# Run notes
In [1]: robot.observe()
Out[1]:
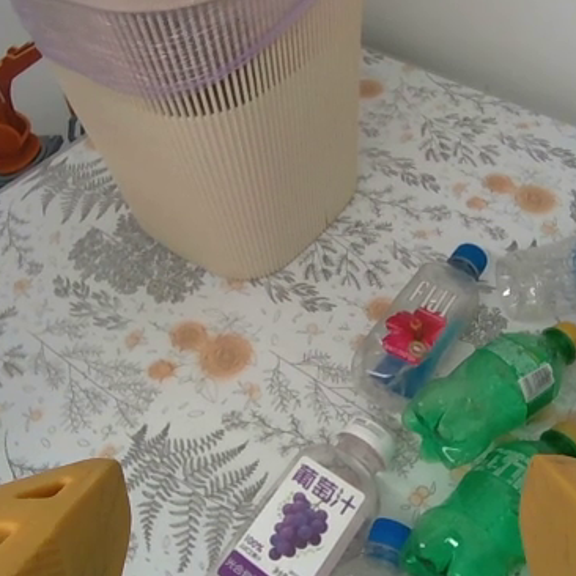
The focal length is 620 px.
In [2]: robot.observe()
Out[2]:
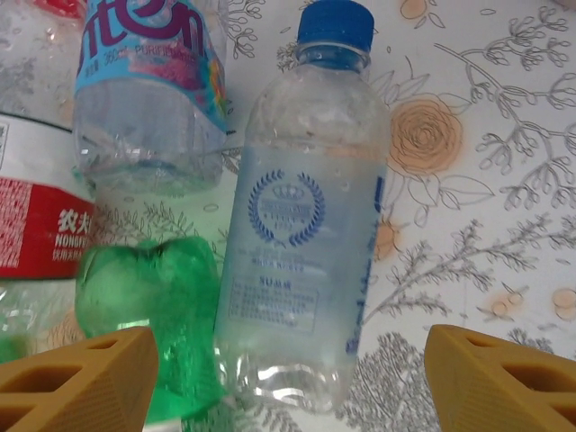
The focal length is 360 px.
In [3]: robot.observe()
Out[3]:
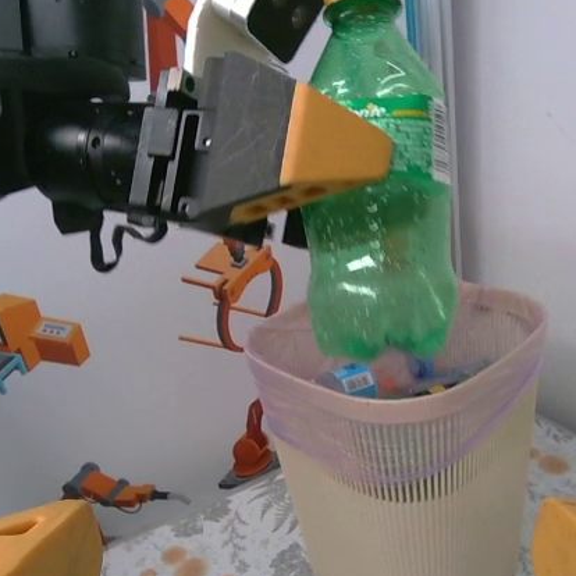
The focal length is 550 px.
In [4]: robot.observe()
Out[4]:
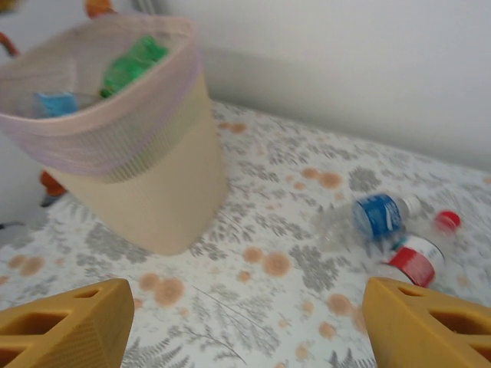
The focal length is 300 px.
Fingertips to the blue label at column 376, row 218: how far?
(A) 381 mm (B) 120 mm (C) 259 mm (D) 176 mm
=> (A) 381 mm
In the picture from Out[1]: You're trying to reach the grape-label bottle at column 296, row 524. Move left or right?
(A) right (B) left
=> (B) left
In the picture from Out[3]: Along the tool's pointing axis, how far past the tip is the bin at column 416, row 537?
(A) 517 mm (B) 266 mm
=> (B) 266 mm
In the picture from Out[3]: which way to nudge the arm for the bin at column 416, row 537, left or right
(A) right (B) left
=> (A) right
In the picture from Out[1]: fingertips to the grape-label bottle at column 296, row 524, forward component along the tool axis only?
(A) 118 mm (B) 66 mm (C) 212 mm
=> (C) 212 mm
